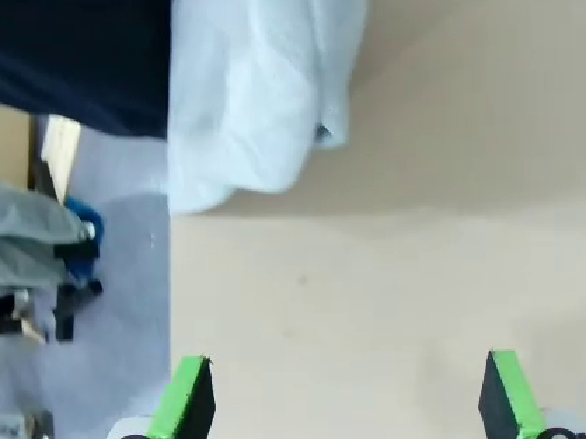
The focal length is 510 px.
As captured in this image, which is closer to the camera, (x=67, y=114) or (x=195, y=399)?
(x=195, y=399)

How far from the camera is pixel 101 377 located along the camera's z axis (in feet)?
6.729

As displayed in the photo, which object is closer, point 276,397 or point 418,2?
point 418,2

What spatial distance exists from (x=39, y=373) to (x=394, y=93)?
2.535 meters

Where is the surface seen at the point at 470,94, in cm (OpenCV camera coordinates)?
(15.1, -10.3, 40.2)

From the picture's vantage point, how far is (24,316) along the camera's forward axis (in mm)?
2323

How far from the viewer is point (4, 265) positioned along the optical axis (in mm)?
1849

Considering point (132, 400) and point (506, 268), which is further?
point (132, 400)

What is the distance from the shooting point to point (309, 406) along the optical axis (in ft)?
1.589

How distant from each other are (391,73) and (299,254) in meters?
0.193

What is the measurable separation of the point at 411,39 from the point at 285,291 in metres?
0.269

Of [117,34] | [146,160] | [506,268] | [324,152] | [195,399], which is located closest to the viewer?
[195,399]

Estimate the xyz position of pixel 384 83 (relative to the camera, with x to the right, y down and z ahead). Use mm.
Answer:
(84, -122, 444)

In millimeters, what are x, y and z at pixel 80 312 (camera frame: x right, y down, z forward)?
(-952, 429, 2128)

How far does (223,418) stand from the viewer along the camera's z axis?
0.543m

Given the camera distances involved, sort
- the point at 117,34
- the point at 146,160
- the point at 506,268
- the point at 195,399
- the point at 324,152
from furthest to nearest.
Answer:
the point at 146,160 > the point at 117,34 > the point at 324,152 > the point at 506,268 > the point at 195,399

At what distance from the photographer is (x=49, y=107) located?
1.827ft

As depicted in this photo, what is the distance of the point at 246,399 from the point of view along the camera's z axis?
0.527 meters

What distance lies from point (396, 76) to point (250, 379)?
34.1 cm

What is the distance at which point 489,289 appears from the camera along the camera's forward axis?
395 mm

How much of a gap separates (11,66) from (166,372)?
1563 millimetres

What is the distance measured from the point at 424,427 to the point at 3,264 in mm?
1926

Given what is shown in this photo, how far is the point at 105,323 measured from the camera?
2.026 m
